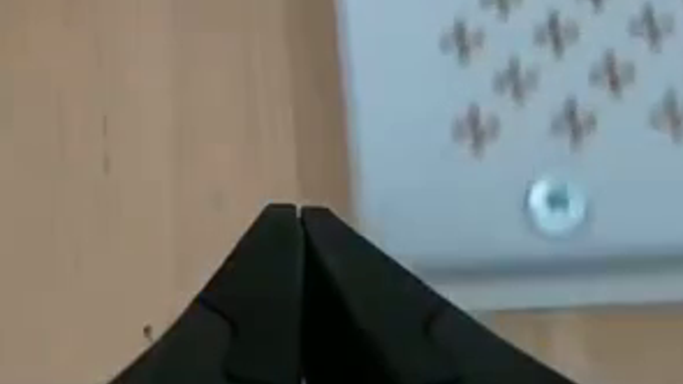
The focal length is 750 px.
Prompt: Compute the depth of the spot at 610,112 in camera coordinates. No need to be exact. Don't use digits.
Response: One hundred twenty-nine millimetres

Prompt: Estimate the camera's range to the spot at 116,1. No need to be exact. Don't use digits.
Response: Two hundred ninety-five millimetres

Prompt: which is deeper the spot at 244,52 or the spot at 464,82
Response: The spot at 244,52

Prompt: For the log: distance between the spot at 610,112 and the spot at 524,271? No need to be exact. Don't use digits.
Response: Thirty millimetres

